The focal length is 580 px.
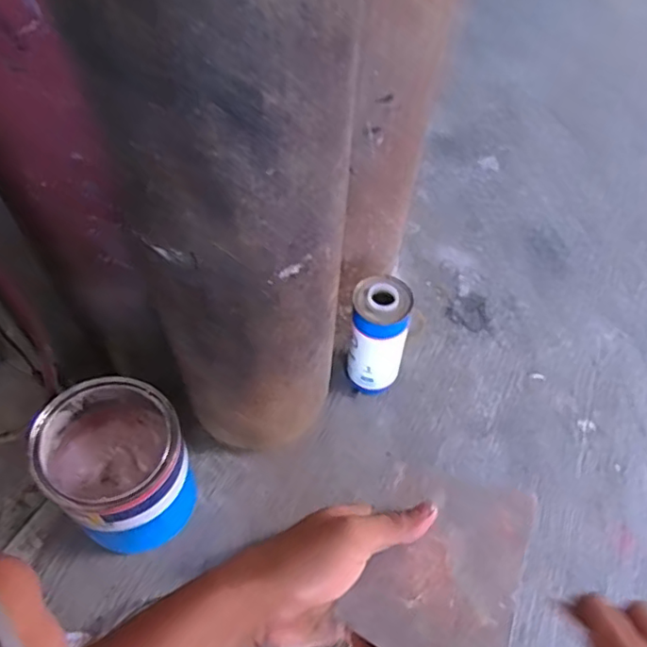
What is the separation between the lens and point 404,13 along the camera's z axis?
58.0 centimetres

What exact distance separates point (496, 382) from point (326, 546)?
2.316 ft

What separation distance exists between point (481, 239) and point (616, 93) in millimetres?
685

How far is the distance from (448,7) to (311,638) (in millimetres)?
601

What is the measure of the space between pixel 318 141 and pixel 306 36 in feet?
0.281

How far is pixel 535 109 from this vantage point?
4.654 feet

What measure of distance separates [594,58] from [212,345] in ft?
4.703

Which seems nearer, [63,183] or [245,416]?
[63,183]

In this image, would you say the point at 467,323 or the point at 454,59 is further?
the point at 454,59

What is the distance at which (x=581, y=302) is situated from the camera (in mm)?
1072

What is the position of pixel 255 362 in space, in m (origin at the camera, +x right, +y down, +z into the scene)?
(-0.078, 0.046, 0.674)

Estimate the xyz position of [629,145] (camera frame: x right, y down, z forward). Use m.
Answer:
(0.725, -0.418, 1.382)

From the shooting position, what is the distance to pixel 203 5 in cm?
33.2

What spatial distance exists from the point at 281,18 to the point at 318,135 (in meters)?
0.100

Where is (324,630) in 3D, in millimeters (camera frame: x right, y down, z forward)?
(1, 187, 342)

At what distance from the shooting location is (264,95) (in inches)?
15.12

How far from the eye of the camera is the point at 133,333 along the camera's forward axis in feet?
2.716

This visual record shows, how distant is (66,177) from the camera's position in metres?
0.607

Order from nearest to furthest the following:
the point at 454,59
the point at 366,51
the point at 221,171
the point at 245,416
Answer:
the point at 221,171 < the point at 366,51 < the point at 245,416 < the point at 454,59

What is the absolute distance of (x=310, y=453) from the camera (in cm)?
88.5

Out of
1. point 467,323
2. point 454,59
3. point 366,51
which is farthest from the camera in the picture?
point 454,59

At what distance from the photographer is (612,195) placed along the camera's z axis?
1.253 m
